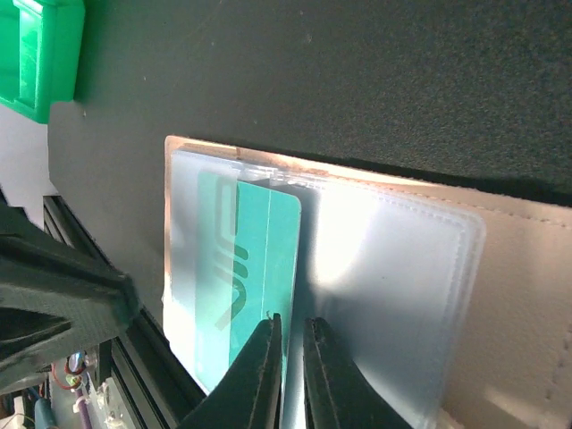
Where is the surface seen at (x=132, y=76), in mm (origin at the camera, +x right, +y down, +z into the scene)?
(-92, -85, 212)

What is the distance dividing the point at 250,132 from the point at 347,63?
1.77 inches

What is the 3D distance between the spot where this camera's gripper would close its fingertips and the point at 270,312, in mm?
12

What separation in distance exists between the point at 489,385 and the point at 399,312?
2.1 cm

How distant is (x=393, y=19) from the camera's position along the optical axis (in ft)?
0.256

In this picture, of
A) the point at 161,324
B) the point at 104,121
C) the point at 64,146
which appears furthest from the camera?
the point at 64,146

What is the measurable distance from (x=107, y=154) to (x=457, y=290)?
0.269 metres

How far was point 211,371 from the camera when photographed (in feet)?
0.436

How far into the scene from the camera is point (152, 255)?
0.206m

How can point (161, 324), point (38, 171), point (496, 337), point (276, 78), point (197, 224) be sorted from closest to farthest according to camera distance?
1. point (496, 337)
2. point (276, 78)
3. point (197, 224)
4. point (161, 324)
5. point (38, 171)

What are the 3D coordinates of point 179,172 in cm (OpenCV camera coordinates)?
(-4.3, -1.8, 14.4)

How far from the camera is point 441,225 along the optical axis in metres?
0.069

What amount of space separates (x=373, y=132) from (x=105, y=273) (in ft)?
0.317

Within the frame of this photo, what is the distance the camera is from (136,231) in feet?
0.746

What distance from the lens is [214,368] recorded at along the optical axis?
0.130m

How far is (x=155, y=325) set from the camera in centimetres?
23.1

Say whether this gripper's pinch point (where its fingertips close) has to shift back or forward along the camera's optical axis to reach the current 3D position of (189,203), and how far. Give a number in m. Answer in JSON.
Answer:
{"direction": "forward", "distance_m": 0.043}

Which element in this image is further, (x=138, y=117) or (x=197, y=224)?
(x=138, y=117)

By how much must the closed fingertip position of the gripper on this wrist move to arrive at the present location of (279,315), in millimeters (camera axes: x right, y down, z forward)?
(-4, -5, 3)

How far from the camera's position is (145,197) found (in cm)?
20.9

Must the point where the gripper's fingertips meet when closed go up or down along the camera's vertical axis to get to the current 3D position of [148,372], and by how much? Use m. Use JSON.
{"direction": "down", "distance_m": 0.066}

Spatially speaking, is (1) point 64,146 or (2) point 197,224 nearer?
(2) point 197,224

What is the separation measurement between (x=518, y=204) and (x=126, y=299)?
112mm

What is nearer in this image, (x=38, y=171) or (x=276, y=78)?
(x=276, y=78)

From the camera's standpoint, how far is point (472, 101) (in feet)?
0.218

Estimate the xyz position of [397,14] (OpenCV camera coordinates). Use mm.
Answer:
(26, -45, 77)

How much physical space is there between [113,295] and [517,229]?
11.0 centimetres
